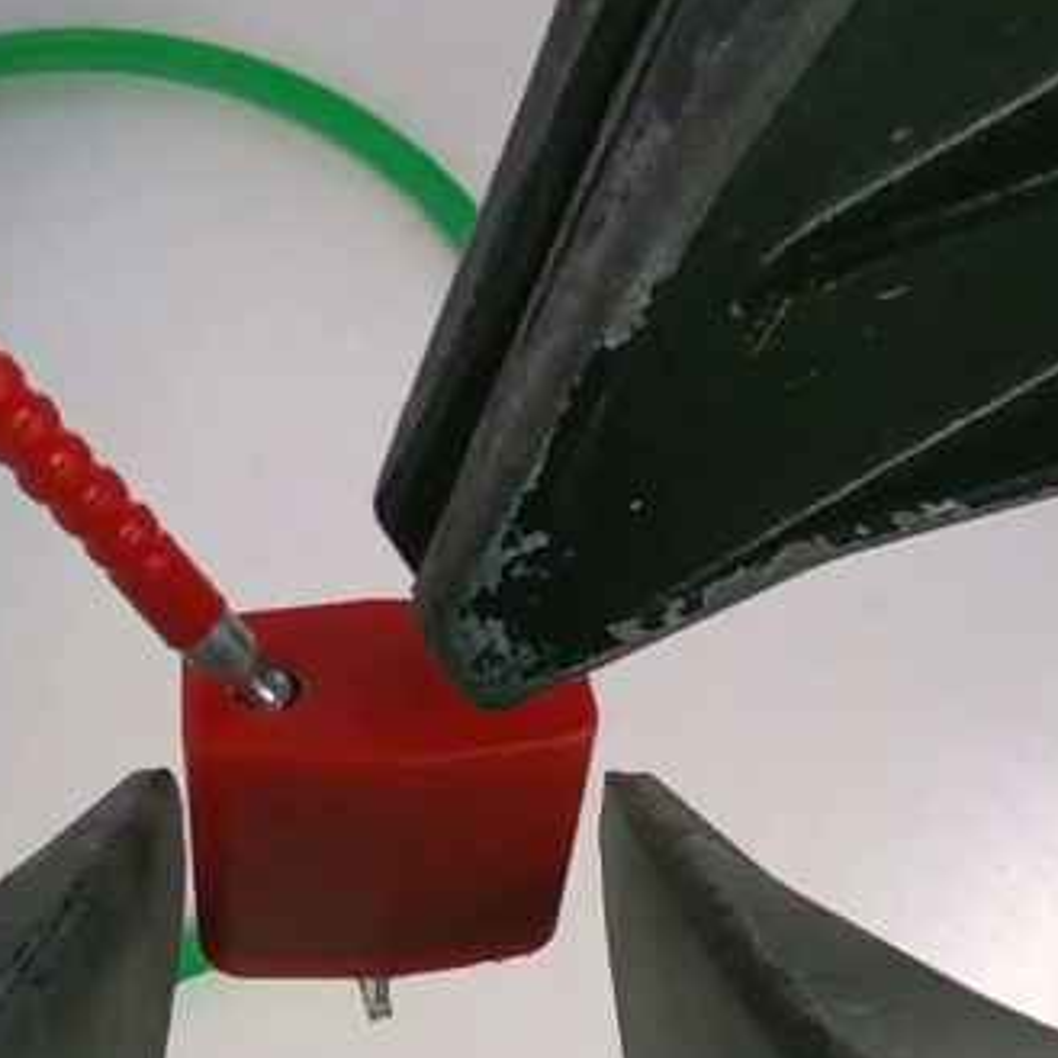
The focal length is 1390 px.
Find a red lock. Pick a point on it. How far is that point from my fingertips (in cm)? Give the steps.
Where the fingertips would meet: pixel (391, 803), depth: about 14.9 cm
Red lock: pixel (384, 802), depth: about 11.1 cm
Forward = object depth - fingertip depth = 11.1 - 14.9 = -3.8 cm
Right of the fingertips: about 0.0 cm
Down from the fingertips: about -0.5 cm
Total distance = sqrt(forward^2 + right^2 + down^2) = sqrt((-3.8)^2 + 0.0^2 + (-0.5)^2) = 3.8 cm
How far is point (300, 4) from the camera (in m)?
0.422
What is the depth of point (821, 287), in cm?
8.6
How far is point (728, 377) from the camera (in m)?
0.089
